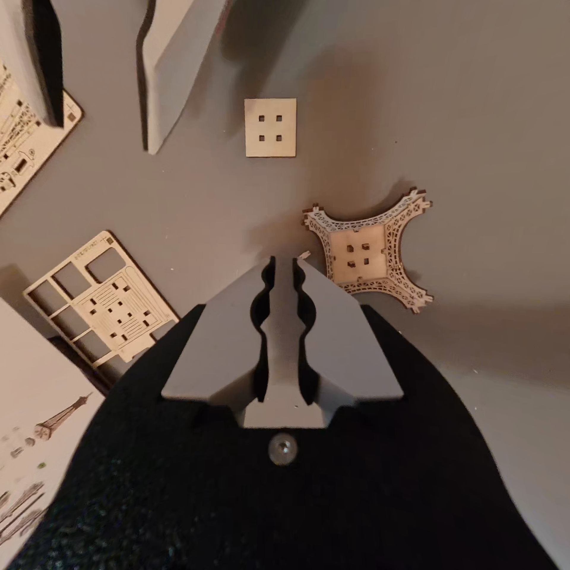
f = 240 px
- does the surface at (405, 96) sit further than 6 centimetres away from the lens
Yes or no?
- yes
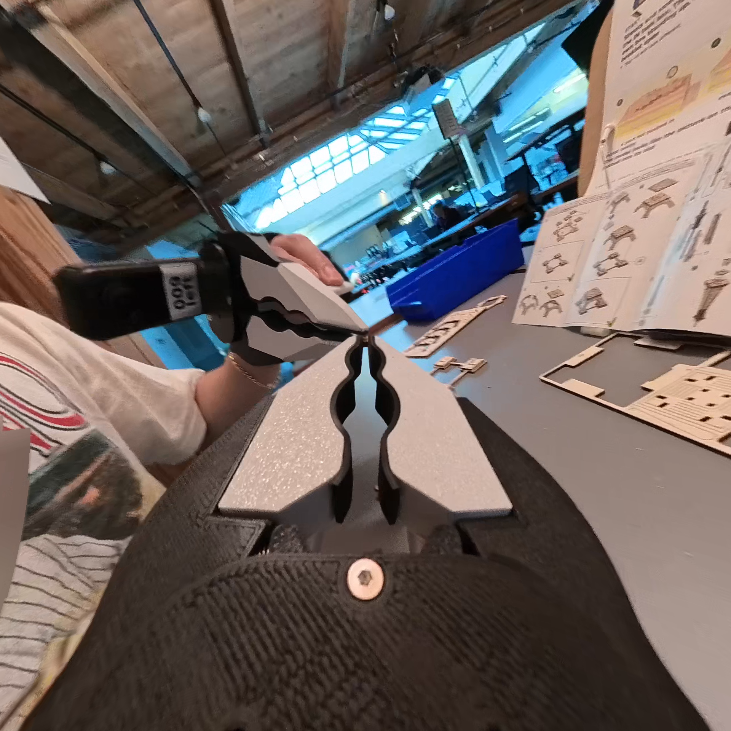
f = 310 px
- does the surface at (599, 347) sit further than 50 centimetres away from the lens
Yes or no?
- no
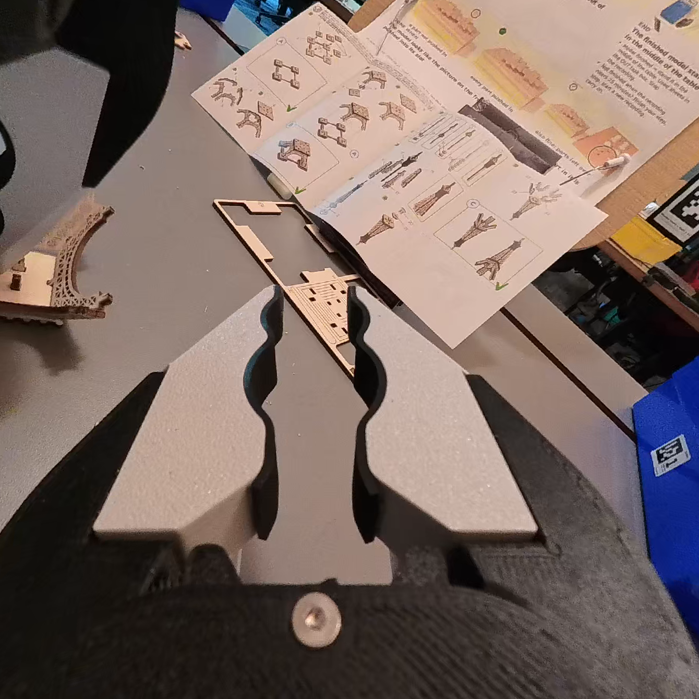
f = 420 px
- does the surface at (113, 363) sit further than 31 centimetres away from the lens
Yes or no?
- no
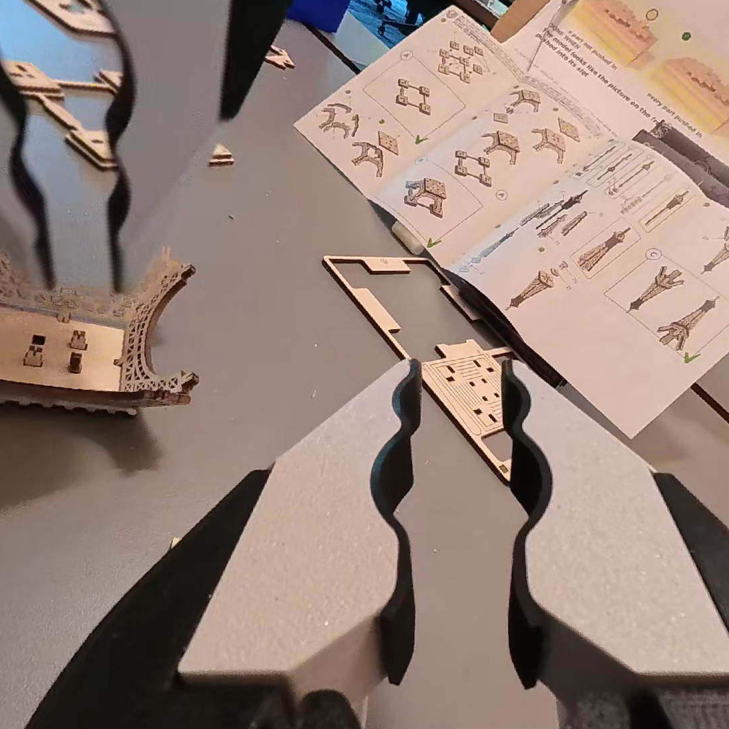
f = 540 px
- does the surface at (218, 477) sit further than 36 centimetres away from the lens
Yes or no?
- no
